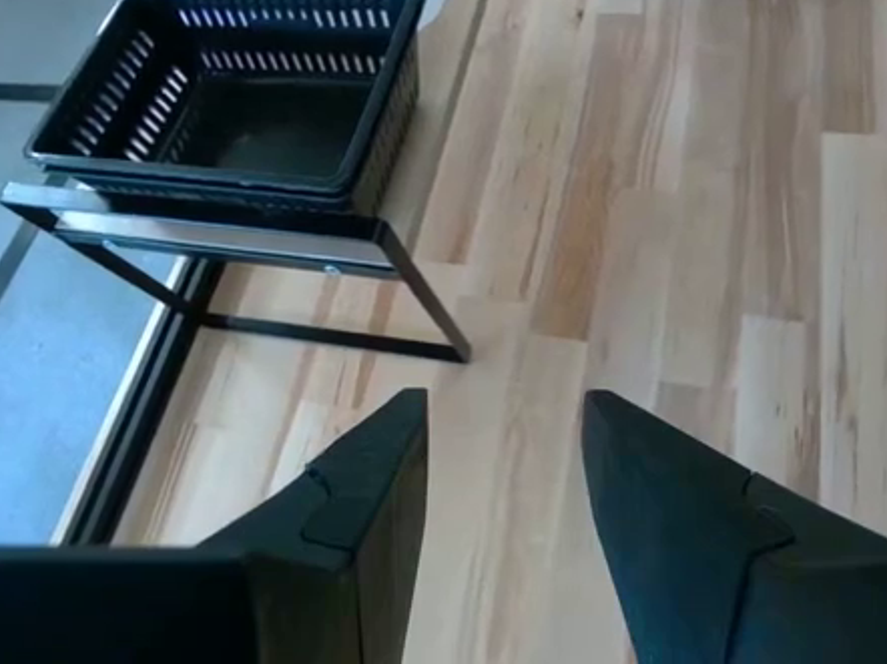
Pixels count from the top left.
[request] I need the approach-axis distance from the fingertips to the black basket at pixel [231, 81].
[reply] About 27.2 cm.
[request] Is the target, the black basket at pixel [231, 81], left or right of where the fingers are?
[reply] Left.
[request] on the wrist cam picture how far up or down is the black basket at pixel [231, 81] from where the fingers aim
[reply] 5.2 cm up.
